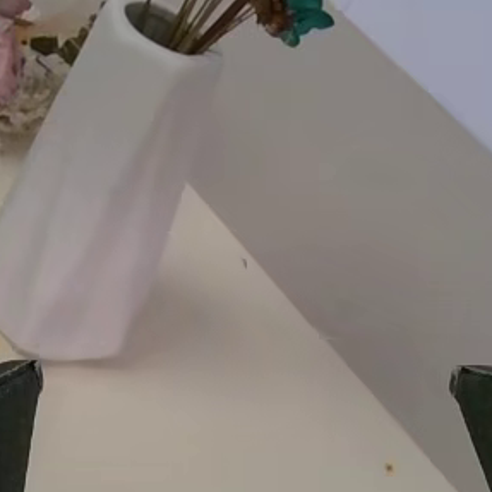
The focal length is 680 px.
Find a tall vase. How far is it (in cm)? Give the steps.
Pixel: (76, 242)
Endpoints: (30, 151), (173, 218)
Span in the image = sqrt((173 - 30)^2 + (218 - 151)^2) = 158 px
Physical span: about 6.0 cm
Depth = focal length * physical span / span in the image = 680 * 6.0 / 158 = 25.8 cm
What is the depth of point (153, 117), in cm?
22.8
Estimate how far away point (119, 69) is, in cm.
22.1
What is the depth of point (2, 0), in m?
0.347
